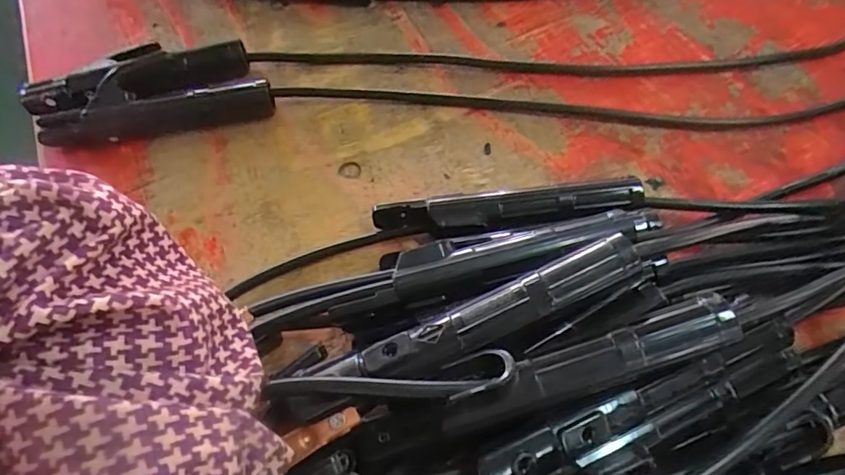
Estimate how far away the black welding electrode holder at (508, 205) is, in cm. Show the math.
Opposite edges: (372, 223), (645, 195)
Real span ≈ 20.0 cm
Apparent span = √((645 - 372)² + (223 - 195)²) = 274 px
Focal length ≈ 520 px
Depth = focal length · real span / apparent span = 520 · 20.0 / 274 = 38.0 cm
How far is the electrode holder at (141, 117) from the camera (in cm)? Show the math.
Opposite edges: (37, 135), (273, 96)
Real span ≈ 20.9 cm
Apparent span = √((273 - 37)² + (135 - 96)²) = 239 px
Depth = focal length · real span / apparent span = 520 · 20.9 / 239 = 45.5 cm
